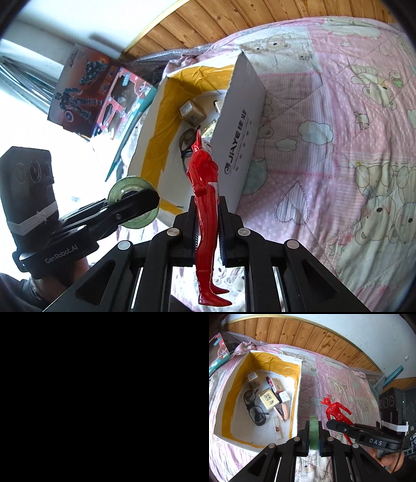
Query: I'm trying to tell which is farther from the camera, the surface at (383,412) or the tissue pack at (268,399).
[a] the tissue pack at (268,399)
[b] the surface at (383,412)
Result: a
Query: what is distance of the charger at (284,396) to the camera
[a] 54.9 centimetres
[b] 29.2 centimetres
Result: b
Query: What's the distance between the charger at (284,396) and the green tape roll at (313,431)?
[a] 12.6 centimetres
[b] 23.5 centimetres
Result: b
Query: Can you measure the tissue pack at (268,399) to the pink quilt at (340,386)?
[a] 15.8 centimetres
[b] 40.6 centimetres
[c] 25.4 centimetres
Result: b
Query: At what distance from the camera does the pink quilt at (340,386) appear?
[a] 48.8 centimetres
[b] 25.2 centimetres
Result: a
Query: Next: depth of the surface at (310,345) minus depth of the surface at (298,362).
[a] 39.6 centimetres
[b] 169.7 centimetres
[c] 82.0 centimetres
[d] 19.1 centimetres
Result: d
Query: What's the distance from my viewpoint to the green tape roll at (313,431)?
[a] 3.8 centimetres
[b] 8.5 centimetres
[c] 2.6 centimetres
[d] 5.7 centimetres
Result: b
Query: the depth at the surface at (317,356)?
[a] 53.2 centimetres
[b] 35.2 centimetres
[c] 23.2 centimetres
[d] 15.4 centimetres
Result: a
